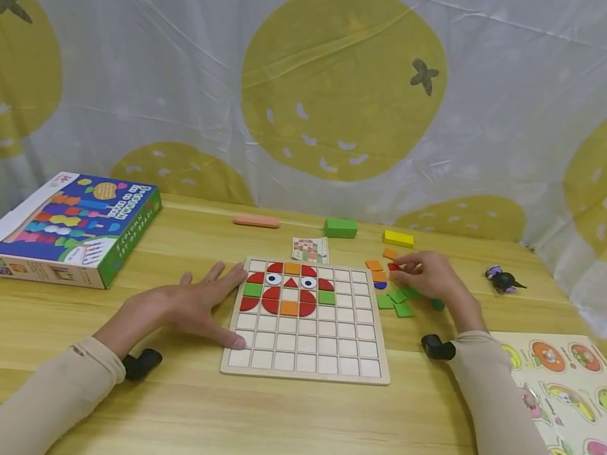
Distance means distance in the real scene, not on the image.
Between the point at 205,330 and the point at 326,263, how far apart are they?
0.256 m

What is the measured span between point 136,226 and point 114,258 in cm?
7.9

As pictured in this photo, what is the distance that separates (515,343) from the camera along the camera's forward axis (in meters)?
0.535

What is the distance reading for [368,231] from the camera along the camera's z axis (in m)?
0.722

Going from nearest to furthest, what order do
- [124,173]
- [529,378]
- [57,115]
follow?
[529,378], [57,115], [124,173]

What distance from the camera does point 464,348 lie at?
43.0cm

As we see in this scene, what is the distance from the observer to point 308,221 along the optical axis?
70.5cm

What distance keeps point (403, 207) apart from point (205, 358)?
1.576 ft

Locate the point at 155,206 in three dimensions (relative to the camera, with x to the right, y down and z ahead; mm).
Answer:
(-273, -42, 642)

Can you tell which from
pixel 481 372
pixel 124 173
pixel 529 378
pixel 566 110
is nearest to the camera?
pixel 481 372

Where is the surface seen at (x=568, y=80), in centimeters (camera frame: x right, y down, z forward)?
(40.0, -24.6, 50.3)

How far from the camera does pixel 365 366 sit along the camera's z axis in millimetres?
467

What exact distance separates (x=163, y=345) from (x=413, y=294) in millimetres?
395

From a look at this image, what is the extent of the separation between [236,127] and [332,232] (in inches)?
10.85

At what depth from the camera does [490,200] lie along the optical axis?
66.6cm

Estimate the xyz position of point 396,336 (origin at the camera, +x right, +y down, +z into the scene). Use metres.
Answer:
(0.140, 0.181, 0.514)

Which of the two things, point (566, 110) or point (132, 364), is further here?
point (566, 110)

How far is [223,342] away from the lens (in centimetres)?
45.3

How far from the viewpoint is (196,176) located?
26.55 inches

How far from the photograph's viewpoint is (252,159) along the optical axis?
64.4cm

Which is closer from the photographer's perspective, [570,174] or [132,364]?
[132,364]

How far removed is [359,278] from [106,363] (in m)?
0.389

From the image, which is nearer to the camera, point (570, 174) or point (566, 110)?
point (566, 110)
